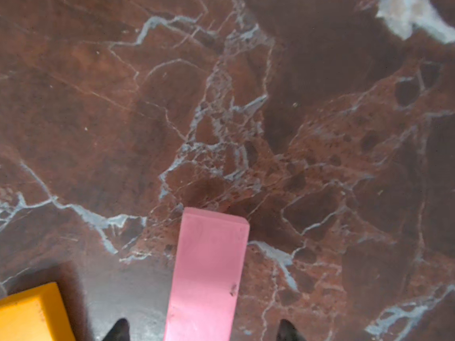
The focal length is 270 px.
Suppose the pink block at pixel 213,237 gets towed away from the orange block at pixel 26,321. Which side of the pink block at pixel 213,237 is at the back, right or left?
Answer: left
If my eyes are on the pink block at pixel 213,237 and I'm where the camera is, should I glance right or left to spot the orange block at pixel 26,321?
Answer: left
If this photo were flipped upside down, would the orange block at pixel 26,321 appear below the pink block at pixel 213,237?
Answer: no
